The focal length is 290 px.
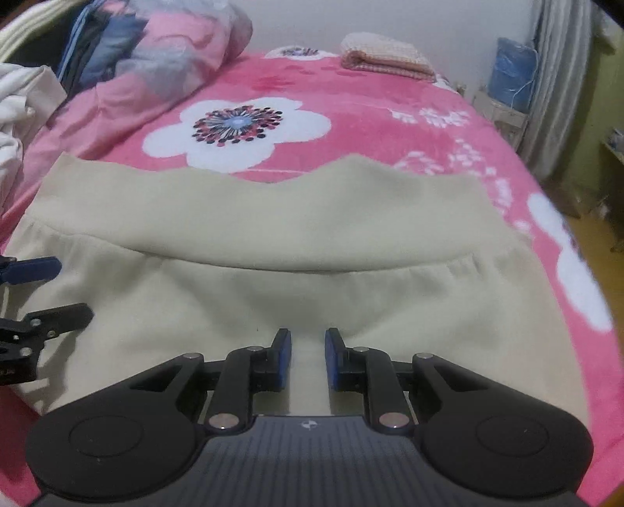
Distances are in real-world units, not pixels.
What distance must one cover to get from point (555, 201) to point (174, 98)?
1.755 m

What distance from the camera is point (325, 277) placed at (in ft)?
0.488

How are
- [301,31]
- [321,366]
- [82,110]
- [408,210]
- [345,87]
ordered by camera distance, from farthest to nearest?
[301,31] → [345,87] → [82,110] → [408,210] → [321,366]

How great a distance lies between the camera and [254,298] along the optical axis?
146 millimetres

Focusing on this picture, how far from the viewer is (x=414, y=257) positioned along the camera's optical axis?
0.493 ft

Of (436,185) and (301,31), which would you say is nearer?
(436,185)

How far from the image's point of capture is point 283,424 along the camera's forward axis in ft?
0.183

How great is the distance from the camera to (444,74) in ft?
4.052

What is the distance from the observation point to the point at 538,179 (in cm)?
119.6

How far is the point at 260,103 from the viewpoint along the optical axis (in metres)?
0.411

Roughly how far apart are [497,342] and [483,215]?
0.316 feet

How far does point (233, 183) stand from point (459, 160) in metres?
0.263

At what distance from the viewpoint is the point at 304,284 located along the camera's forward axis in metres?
0.147

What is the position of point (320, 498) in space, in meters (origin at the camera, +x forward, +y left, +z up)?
(0.036, -0.002, -0.037)

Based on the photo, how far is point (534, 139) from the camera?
1079 millimetres

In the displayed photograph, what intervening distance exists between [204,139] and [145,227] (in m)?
0.204

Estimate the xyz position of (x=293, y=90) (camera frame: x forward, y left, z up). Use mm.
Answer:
(457, 28, 320)

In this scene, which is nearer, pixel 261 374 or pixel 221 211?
pixel 261 374

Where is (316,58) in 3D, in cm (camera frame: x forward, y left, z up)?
(67.5, -2.2, 59.4)

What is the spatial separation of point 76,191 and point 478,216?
0.347 m

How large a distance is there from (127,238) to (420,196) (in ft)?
0.663

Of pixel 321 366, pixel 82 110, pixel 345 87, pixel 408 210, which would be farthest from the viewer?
pixel 345 87

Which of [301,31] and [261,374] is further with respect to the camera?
[301,31]
